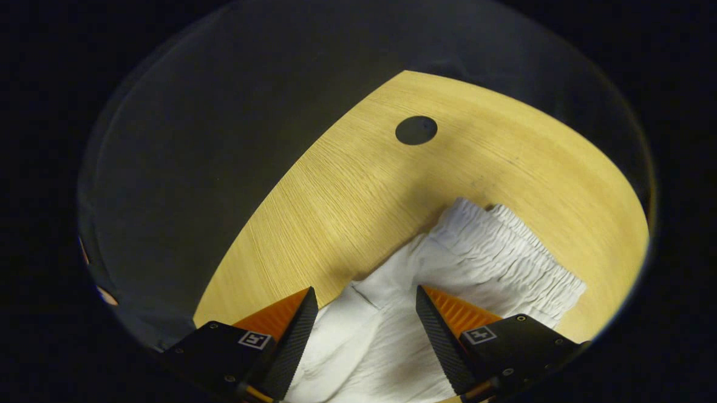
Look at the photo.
- lens-to-desk at (347, 190) distance: 261 mm
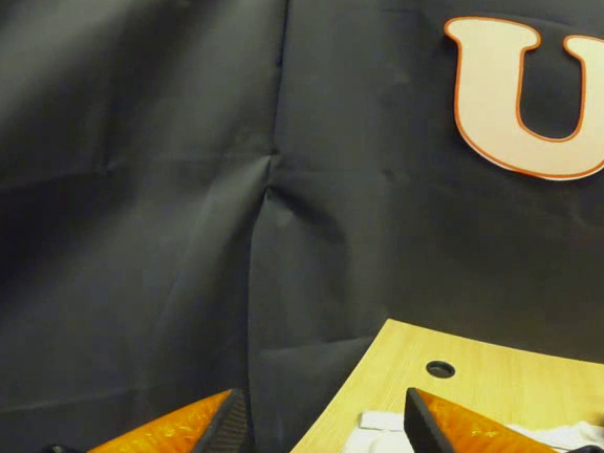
- lens-to-spot at pixel (126, 191) distance: 442 mm
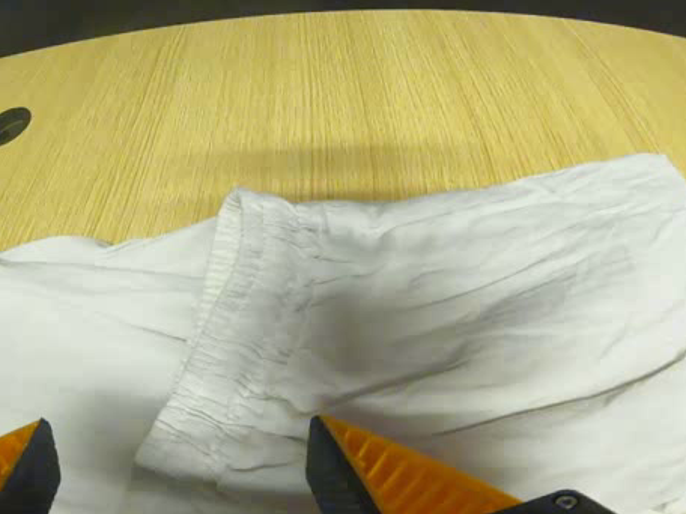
- lens-to-gathered waistband at (244, 320) distance: 194 mm
